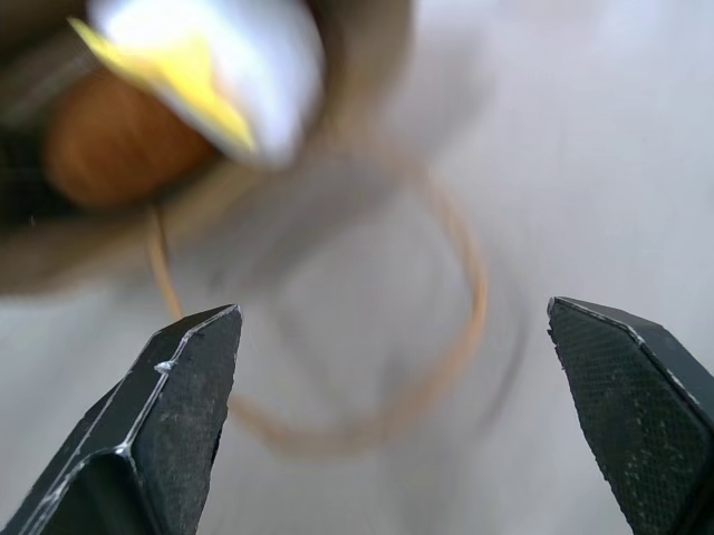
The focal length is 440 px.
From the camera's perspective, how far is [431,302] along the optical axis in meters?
0.157

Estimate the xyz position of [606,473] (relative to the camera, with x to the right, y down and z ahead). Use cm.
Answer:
(4.7, 3.8, 7.9)

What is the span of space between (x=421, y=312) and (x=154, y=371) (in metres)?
0.105

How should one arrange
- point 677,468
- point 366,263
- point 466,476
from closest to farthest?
point 677,468 → point 466,476 → point 366,263

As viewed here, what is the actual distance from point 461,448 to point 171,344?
9.2 cm

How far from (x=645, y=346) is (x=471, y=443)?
0.232ft

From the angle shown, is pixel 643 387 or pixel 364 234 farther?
pixel 364 234

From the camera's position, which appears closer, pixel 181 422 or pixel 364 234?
pixel 181 422

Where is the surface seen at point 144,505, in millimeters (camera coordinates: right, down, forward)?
(-28, 33, 59)

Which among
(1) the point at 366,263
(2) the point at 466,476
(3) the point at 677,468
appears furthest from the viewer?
(1) the point at 366,263

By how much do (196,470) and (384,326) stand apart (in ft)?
0.308

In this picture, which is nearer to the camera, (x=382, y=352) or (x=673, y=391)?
(x=673, y=391)

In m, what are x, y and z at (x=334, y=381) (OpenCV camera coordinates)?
(-0.006, 0.040, 0.152)

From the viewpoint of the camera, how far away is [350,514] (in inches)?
5.06

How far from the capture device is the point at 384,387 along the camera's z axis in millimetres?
145

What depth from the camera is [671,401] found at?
62 millimetres

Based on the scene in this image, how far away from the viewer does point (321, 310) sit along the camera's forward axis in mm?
169

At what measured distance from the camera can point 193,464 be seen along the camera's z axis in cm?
7.2

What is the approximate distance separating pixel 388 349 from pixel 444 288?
0.098 ft

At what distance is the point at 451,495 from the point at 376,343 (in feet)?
0.174

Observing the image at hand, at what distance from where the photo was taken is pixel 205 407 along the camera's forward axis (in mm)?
78

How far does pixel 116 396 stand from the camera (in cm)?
6.3

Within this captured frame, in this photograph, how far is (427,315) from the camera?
0.507 feet
